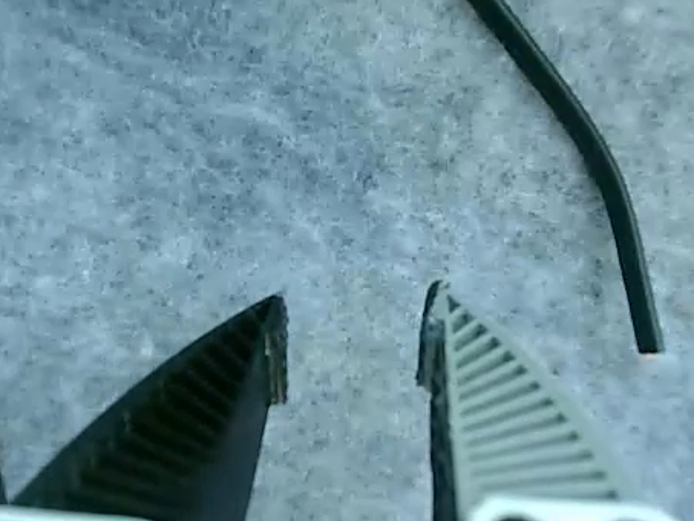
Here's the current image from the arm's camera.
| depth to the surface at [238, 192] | 131 millimeters. |
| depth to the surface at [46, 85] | 124 millimeters. |
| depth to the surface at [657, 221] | 137 millimeters. |
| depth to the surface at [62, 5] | 121 millimeters. |
